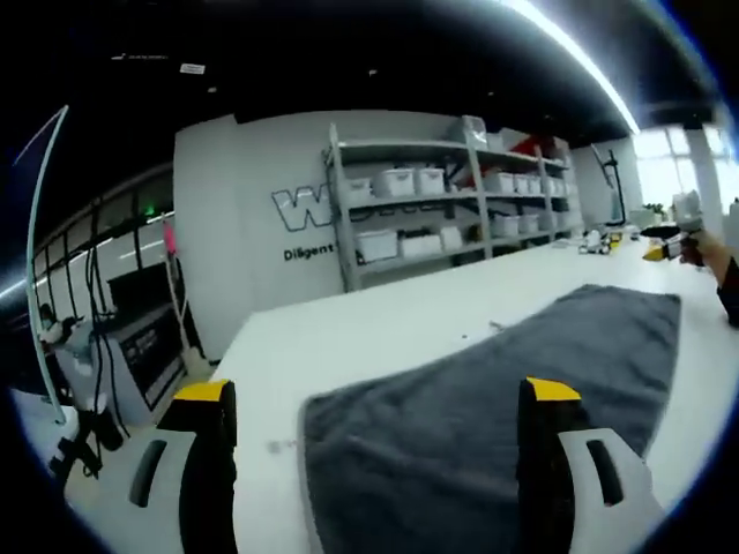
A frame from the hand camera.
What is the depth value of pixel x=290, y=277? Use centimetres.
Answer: 243.9 centimetres
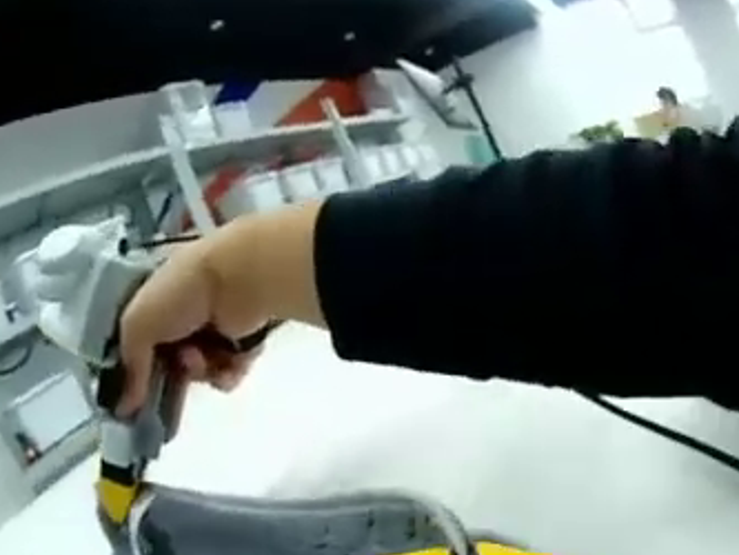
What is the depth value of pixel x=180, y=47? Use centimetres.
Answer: 299.7 centimetres
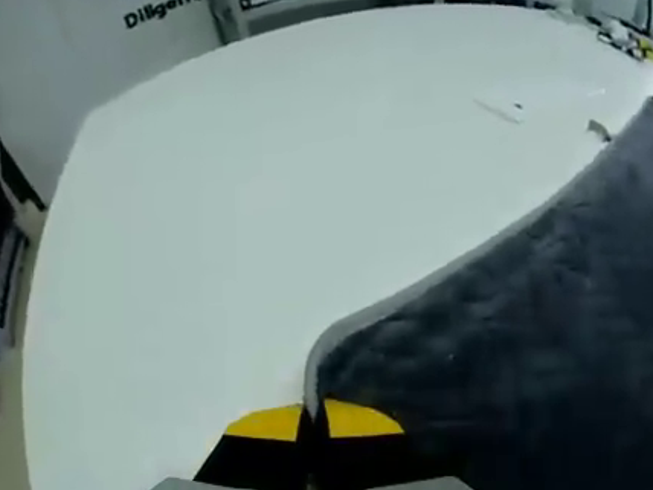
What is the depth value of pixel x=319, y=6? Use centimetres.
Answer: 195.0 centimetres
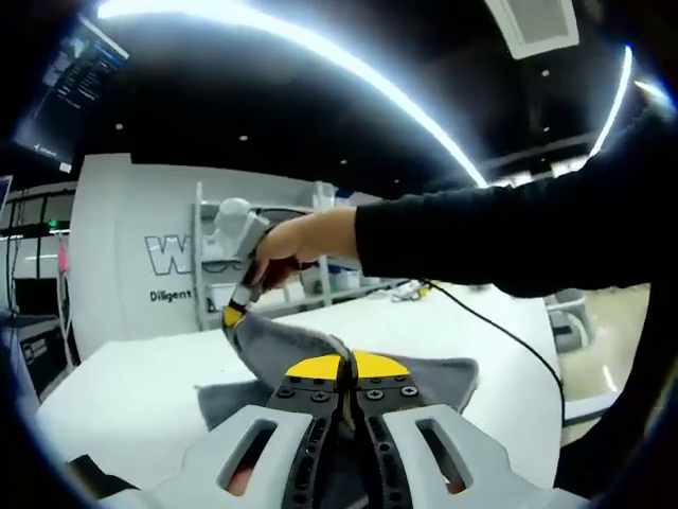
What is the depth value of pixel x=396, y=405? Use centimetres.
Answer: 6.2 centimetres
